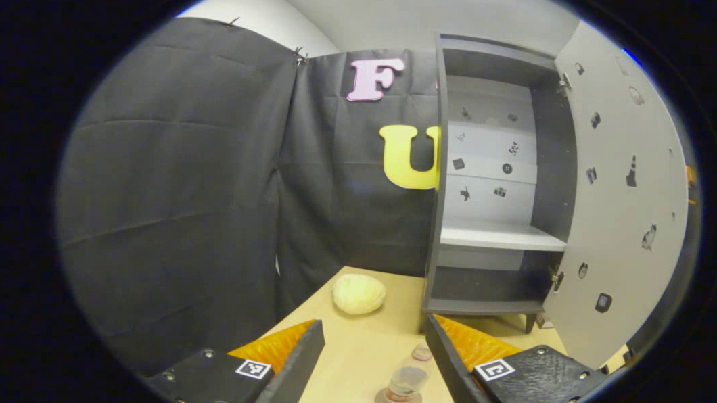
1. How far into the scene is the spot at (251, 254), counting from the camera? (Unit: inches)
33.7
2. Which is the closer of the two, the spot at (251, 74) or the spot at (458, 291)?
spot at (458, 291)
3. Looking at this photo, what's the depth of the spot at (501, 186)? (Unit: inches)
24.7
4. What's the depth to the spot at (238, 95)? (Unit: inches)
29.6
